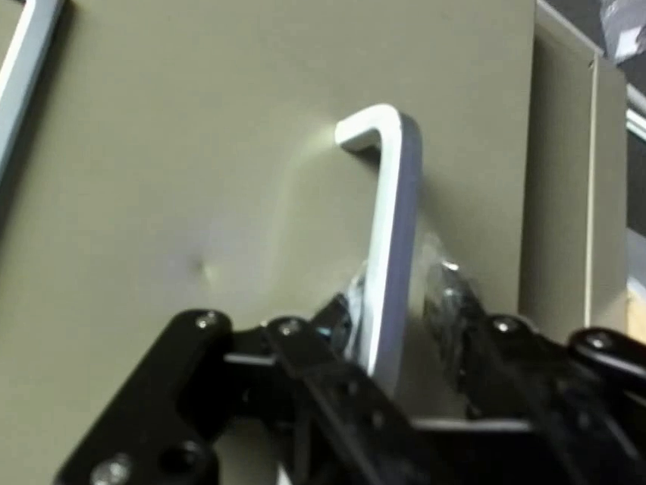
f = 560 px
Operator: So how far away from us is the spot at pixel (153, 131) in this picture?
Options: 15.6 centimeters | 7.9 centimeters
Robot: 15.6 centimeters
Operator: So how far away from us is the spot at pixel (120, 178) in this picture?
Options: 69.9 centimeters | 14.9 centimeters | 32.3 centimeters | 151.6 centimeters
Robot: 14.9 centimeters
Operator: So how far away from us is the spot at pixel (183, 179) in this picture?
Options: 7.8 centimeters | 31.9 centimeters | 3.9 centimeters | 15.8 centimeters
Robot: 15.8 centimeters
Operator: So how far away from us is the spot at pixel (374, 404) in this picture?
Options: 9.3 centimeters | 17.1 centimeters
Robot: 9.3 centimeters
Operator: So how far away from us is the spot at pixel (520, 402) in this picture?
Options: 17.4 centimeters | 9.7 centimeters
Robot: 9.7 centimeters
Operator: So how far away from us is the spot at pixel (217, 470) in this picture?
Options: 4.2 centimeters | 8.5 centimeters
Robot: 8.5 centimeters
Operator: So is the spot at pixel (214, 292) further from the camera than 7 centimeters, would you say?
Options: No | Yes
Robot: Yes
